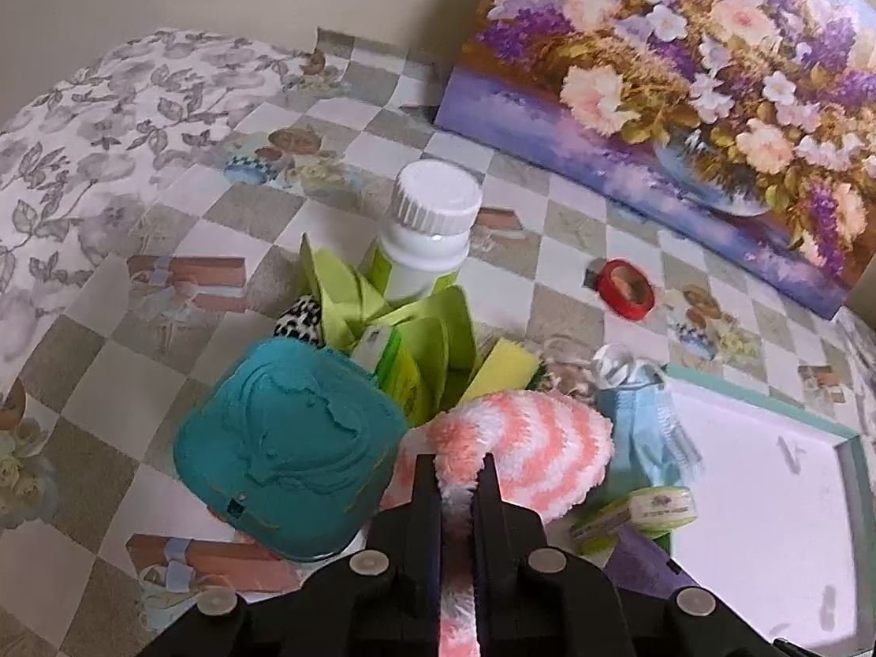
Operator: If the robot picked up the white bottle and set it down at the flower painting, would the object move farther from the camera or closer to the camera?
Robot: Farther.
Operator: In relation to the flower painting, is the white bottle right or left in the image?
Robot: Left.
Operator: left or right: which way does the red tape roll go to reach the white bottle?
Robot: Left.
